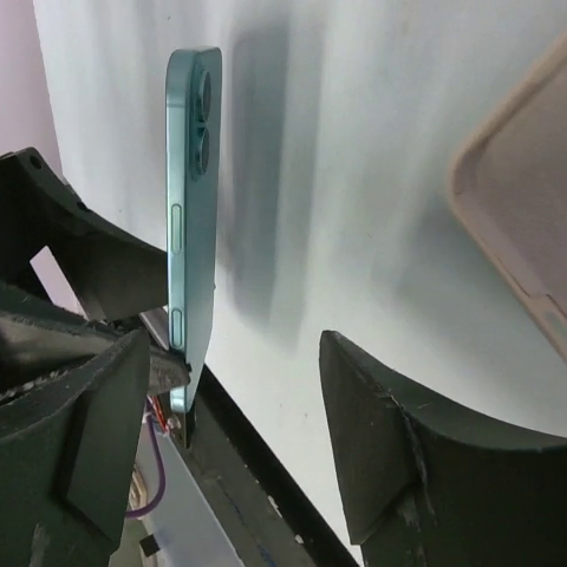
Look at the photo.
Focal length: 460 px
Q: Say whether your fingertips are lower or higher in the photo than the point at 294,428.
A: higher
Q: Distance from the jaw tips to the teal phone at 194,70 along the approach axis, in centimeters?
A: 6.0 cm
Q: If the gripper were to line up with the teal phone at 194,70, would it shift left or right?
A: left
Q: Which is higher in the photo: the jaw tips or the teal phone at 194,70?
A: the teal phone at 194,70
